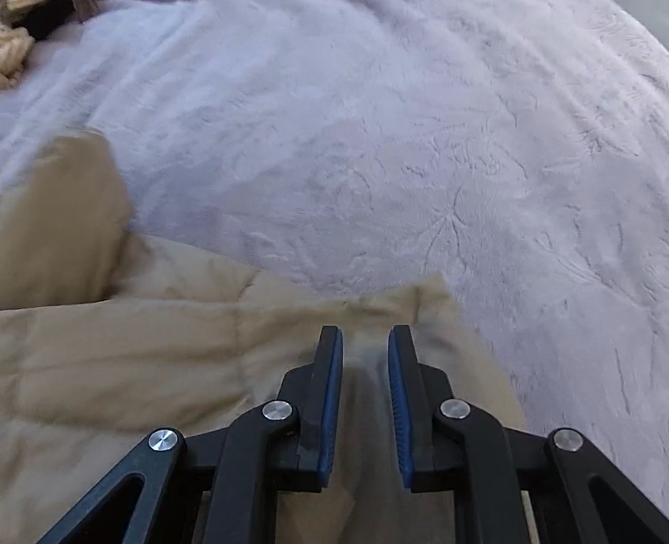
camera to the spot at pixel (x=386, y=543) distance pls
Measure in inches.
4.0 inches
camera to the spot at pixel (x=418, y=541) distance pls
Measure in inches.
3.9 inches
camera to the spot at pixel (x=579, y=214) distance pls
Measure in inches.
7.3 inches
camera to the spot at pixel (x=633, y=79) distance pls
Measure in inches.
9.3 inches
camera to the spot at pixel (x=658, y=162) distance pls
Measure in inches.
7.7 inches
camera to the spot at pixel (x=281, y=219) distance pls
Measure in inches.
7.9 inches
